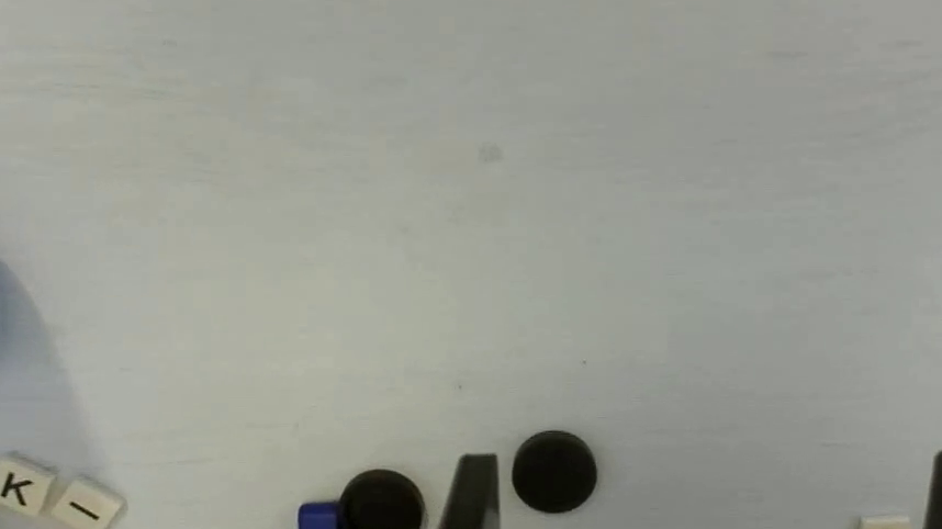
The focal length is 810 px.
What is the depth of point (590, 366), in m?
0.287
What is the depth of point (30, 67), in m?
0.251
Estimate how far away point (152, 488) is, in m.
0.300
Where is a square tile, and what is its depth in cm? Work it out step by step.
Position in the image: (86, 509)
Opposite edges: (63, 493), (111, 521)
Size in pixels = √((111 - 63)² + (521 - 493)²) = 56 px
True size ≈ 1.9 cm
Distance = focal length · true size / size in pixels = 810 · 1.9 / 56 = 27.5 cm
